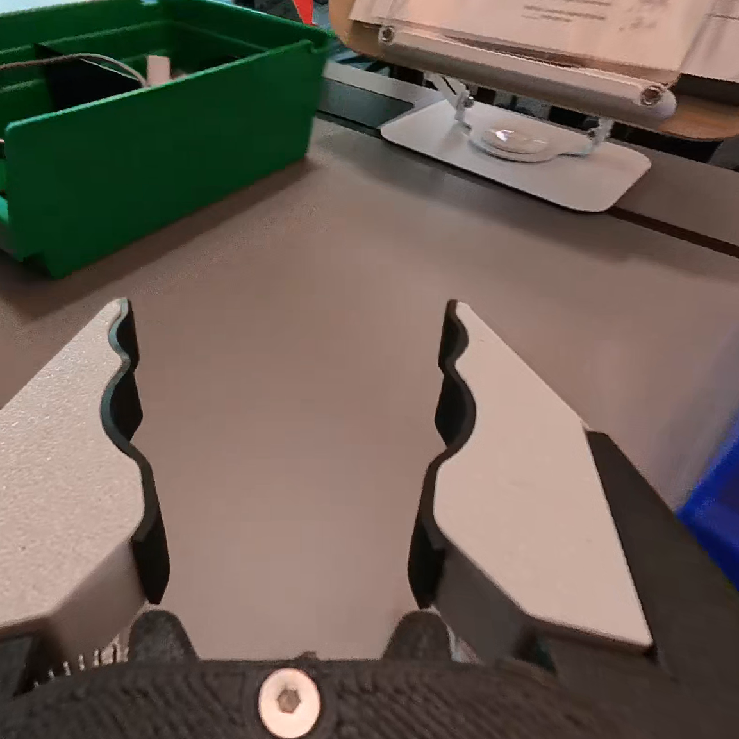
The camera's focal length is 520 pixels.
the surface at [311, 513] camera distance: 23 cm
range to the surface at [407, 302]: 34 cm
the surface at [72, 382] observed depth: 9 cm
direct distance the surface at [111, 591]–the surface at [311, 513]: 17 cm
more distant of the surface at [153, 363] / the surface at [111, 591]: The surface at [153, 363]
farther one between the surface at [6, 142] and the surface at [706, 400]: The surface at [706, 400]
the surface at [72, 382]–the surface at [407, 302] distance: 26 cm
